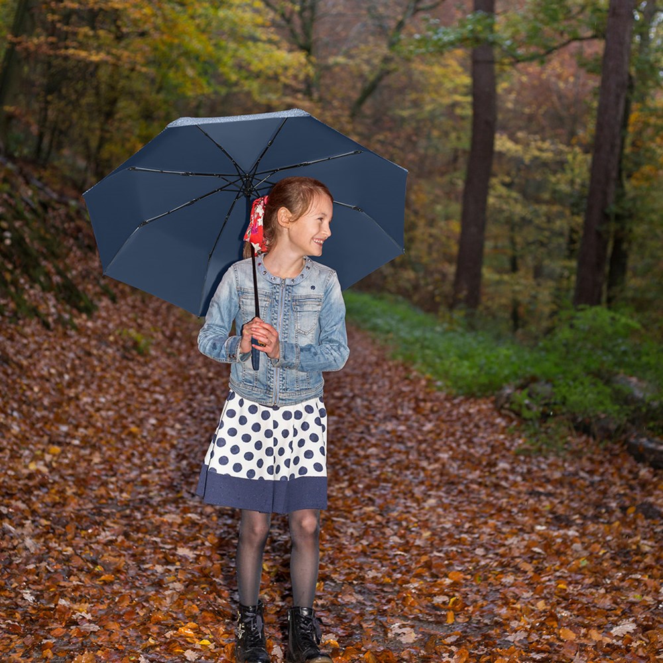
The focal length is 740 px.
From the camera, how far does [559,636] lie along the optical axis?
4012 millimetres

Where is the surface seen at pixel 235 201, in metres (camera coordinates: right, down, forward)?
(-0.45, -0.61, 3.47)

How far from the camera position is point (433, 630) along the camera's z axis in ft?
13.6

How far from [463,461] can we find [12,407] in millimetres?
4500

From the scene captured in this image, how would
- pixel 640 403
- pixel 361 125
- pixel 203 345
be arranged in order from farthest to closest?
pixel 361 125, pixel 640 403, pixel 203 345

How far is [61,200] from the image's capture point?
46.2ft

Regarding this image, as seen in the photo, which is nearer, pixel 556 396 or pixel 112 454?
pixel 112 454

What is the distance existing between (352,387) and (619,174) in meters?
8.06

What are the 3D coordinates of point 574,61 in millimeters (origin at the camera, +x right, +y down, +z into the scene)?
(7428, -8239, 22703)

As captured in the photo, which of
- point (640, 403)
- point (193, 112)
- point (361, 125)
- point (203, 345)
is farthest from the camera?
point (361, 125)

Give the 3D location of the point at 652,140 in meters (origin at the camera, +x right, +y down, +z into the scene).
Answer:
(6.68, -3.98, 15.45)

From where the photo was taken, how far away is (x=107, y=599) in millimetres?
4180

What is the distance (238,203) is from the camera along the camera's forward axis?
3480 mm

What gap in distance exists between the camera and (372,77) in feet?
85.6

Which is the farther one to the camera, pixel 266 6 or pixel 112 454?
pixel 266 6

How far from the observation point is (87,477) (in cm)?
629

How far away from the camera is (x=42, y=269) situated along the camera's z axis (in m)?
10.7

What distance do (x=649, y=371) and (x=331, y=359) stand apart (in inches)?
248

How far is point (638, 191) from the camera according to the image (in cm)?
1401

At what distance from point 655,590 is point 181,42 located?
1216 centimetres

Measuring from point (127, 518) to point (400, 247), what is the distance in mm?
3273

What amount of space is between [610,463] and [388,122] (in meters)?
22.5

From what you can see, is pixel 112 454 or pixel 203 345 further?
pixel 112 454
